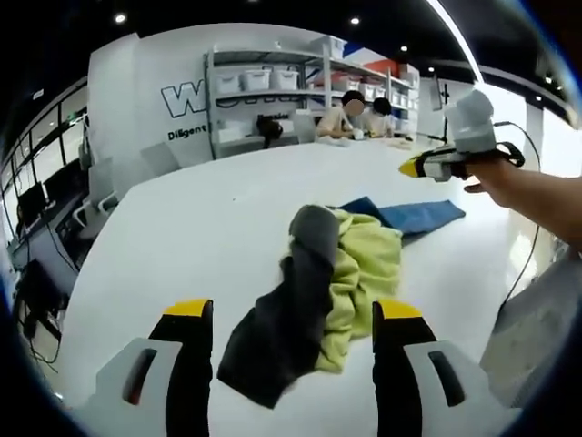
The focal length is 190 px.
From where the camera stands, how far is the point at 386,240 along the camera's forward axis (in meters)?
0.237

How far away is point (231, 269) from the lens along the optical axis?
10.92 inches

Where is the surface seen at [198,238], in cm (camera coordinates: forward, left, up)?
(34.8, 19.1, -4.0)

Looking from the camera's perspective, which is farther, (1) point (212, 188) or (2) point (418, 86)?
(2) point (418, 86)

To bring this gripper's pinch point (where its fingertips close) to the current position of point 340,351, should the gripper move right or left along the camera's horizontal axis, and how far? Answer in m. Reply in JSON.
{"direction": "right", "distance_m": 0.047}

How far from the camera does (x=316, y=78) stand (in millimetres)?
2586

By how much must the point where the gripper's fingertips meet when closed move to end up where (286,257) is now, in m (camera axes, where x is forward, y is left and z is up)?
(0.137, 0.009, -0.004)

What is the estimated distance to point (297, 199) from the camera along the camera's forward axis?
0.469 meters

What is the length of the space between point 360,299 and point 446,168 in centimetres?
20.7

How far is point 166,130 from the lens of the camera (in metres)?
1.891

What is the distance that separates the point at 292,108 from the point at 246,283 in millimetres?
3025

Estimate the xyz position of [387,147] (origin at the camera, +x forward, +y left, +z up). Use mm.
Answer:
(1126, -621, 473)

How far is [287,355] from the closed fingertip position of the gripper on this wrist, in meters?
0.077

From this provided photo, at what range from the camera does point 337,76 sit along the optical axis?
2.784 metres

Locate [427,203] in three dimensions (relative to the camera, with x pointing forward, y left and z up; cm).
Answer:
(42.9, -35.6, 3.8)

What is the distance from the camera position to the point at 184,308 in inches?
3.49

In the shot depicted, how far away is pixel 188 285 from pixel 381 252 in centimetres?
27.7

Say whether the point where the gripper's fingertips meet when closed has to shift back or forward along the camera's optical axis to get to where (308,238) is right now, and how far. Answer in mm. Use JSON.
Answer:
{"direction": "forward", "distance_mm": 95}

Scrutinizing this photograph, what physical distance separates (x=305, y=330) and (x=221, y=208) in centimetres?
37.1

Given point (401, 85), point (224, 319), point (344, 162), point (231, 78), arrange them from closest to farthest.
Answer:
point (224, 319)
point (344, 162)
point (231, 78)
point (401, 85)

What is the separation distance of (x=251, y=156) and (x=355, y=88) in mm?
2593

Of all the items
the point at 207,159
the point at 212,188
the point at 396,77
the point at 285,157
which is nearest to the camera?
the point at 212,188

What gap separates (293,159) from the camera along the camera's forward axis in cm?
81.9

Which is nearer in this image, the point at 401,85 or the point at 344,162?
the point at 344,162

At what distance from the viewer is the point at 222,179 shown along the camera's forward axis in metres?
0.647

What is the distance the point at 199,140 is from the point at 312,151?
1.955 metres

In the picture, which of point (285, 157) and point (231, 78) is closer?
point (285, 157)
